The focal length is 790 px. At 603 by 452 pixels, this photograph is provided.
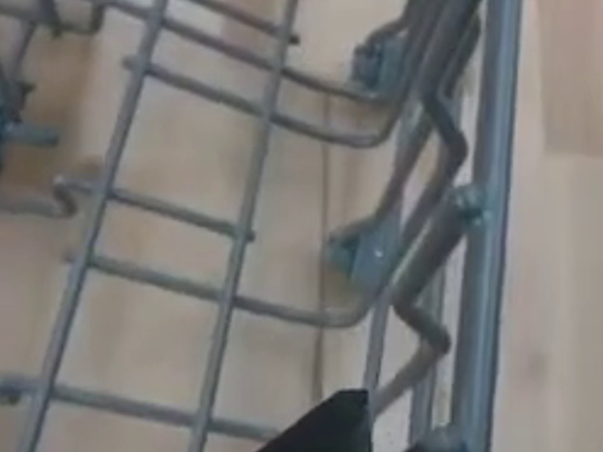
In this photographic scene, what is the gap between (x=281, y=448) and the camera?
3.33 inches

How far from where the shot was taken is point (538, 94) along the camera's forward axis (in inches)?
12.61

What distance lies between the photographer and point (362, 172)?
0.982 feet

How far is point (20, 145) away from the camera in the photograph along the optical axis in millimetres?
285

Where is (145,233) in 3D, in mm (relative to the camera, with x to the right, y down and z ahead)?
(-52, 3, 280)

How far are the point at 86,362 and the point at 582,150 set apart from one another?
0.670 ft

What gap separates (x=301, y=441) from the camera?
0.09 metres

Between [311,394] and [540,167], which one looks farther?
[540,167]

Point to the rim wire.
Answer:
(472, 365)

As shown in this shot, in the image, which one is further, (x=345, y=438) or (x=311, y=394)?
(x=311, y=394)

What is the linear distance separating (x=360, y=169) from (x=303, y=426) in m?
0.21

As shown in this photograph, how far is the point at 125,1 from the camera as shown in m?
0.30

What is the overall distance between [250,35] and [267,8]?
0.01m

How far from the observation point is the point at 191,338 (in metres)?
0.27

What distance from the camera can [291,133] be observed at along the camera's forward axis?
301mm

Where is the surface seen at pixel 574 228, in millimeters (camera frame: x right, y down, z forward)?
(108, 1, 301)

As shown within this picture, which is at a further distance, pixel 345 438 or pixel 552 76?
pixel 552 76

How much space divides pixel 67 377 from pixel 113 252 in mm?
43
